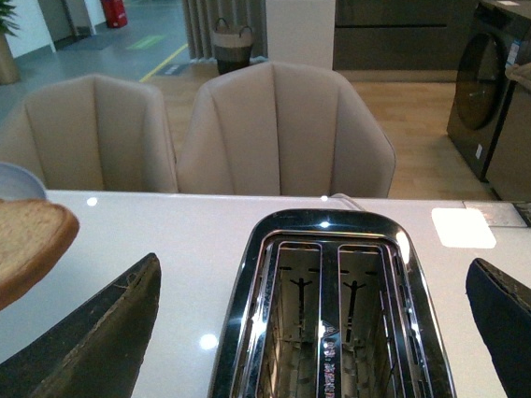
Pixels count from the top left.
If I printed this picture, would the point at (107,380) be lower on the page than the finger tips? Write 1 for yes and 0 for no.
1
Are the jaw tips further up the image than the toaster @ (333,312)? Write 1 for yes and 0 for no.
1
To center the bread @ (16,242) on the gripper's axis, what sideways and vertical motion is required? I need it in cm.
left by 17.9, down by 8.1
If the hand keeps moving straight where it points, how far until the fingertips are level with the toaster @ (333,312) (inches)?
4.5
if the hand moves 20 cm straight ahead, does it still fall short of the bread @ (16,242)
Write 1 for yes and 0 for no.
0
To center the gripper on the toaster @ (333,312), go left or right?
right
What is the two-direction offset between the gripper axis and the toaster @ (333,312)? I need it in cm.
right by 2.9, down by 15.0
